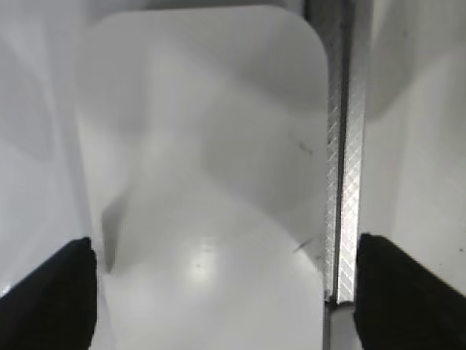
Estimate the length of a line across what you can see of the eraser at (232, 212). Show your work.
Physical size ≈ 5.9 cm
Opposite edges: (93, 212), (323, 212)
Size in pixels = 323 − 93 = 230 px
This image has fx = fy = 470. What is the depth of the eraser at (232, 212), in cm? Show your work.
Depth = focal length × physical size ÷ size in pixels = 470 × 5.9 ÷ 230 = 12.1 cm
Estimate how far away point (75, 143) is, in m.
0.152
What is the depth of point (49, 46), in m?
0.139
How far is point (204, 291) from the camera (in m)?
0.129
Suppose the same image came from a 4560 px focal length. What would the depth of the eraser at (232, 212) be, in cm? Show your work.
Depth = focal length × physical size ÷ size in pixels = 4560 × 5.9 ÷ 230 = 117.0 cm
